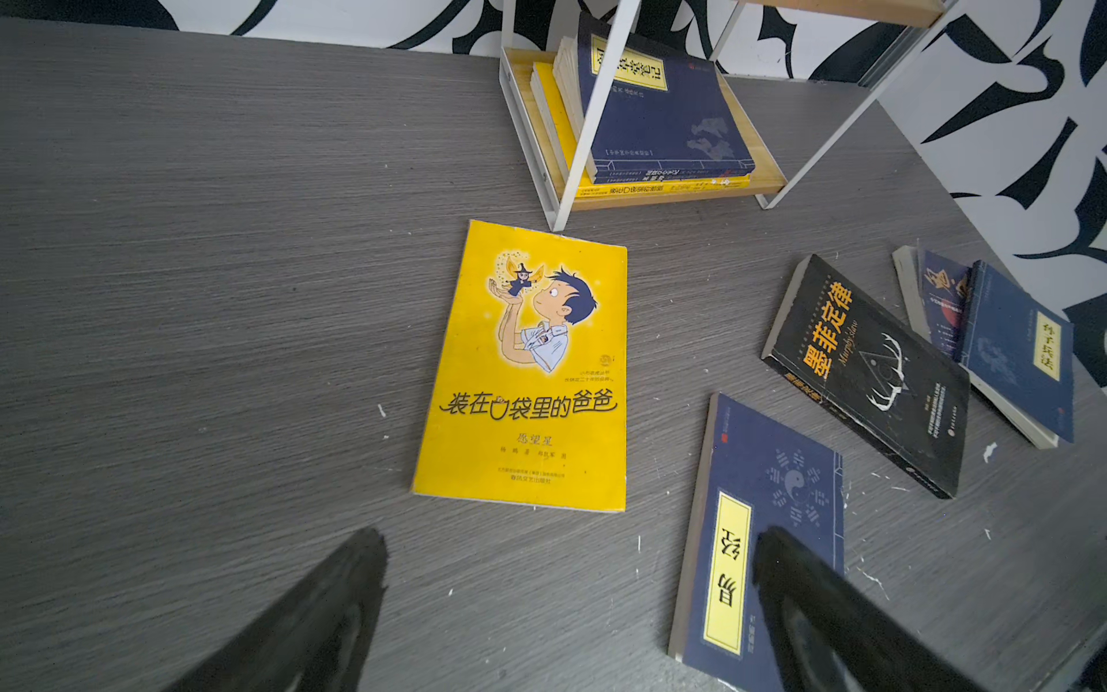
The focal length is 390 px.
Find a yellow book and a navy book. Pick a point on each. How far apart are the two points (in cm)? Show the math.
Yellow book: pixel (526, 371), depth ≈ 30.1 cm
Navy book: pixel (772, 478), depth ≈ 32.4 cm
Offset in the image plane ≈ 22.0 cm
Depth offset = 32.4 − 30.1 = 2.3 cm
Distance = √(offset in the image plane² + depth offset²) = √(22.0² + 2.3²) = 22.1 cm
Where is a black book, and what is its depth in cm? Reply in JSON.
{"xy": [868, 371], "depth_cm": 39.4}
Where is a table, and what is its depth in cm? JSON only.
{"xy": [179, 300], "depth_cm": 26.8}
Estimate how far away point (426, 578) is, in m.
0.242
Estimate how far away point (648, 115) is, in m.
0.370
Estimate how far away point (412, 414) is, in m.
0.280
